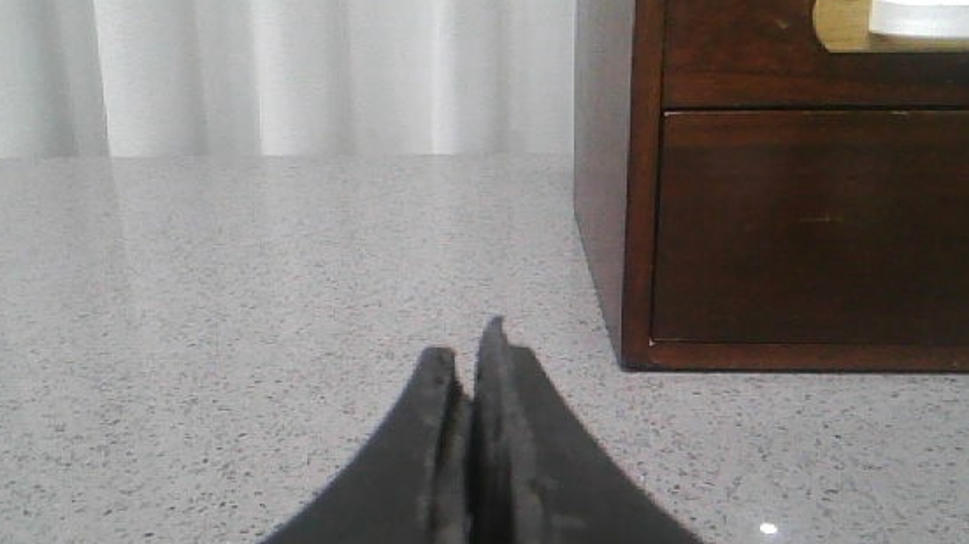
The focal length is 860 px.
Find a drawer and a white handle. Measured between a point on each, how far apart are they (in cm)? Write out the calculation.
Drawer: pixel (817, 225), depth ≈ 35.7 cm
White handle: pixel (938, 18), depth ≈ 30.3 cm
Offset in the image plane ≈ 7.6 cm
Depth offset = 35.7 − 30.3 = 5.4 cm
Total distance = √(offset in the image plane² + depth offset²) = √(7.6² + 5.4²) = 9.3 cm
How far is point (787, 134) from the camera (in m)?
0.347
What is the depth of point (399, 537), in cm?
7.0
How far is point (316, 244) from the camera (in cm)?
56.8
